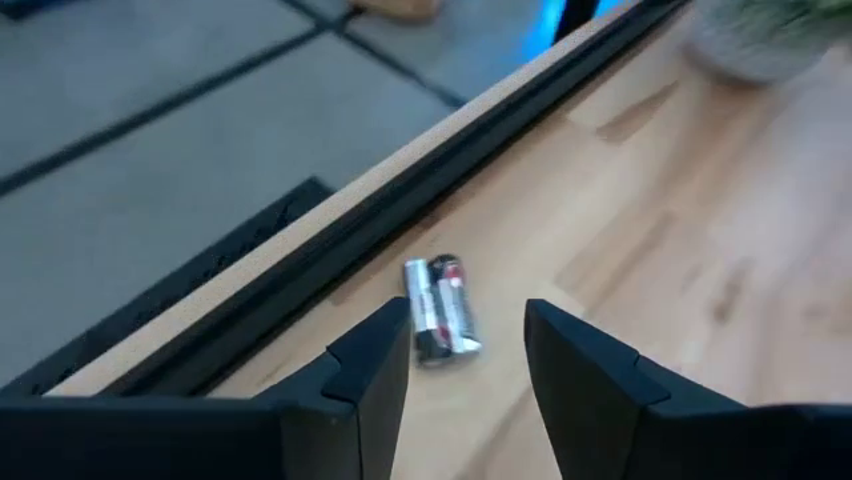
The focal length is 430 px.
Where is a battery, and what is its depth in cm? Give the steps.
Pixel: (433, 348)
Edge pixels: (417, 259), (436, 366)
Size in pixels = √((436 − 417)² + (366 − 259)²) = 109 px
Real size ≈ 4.9 cm
Distance from the camera = focal length × real size ÷ size in pixels = 430 × 4.9 ÷ 109 = 19.3 cm
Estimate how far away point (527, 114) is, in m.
0.269
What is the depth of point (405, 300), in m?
0.103
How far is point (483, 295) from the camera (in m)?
0.211
